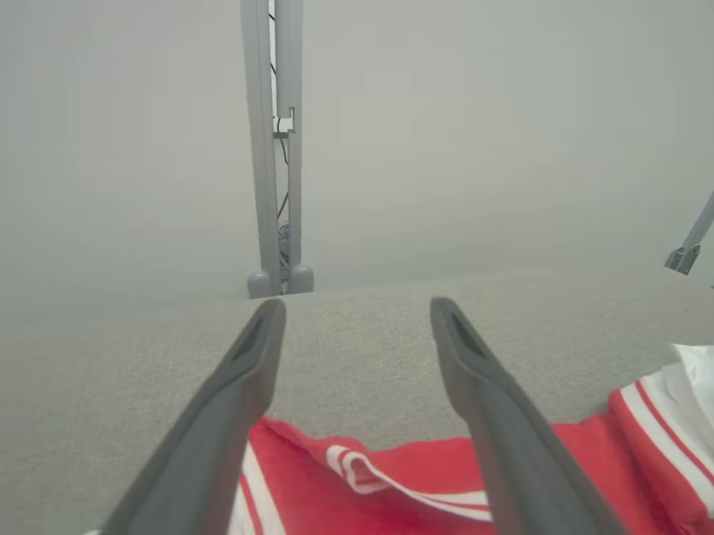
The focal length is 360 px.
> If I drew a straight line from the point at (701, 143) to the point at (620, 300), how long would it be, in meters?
Roughly 0.651m.
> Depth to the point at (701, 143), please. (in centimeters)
Roughly 76.0cm.
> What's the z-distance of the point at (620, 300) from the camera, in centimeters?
Roughly 40.5cm.
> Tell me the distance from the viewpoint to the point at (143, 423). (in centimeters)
Roughly 22.0cm.
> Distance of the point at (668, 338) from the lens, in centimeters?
Roughly 34.3cm.
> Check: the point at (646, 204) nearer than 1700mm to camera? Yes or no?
Yes.
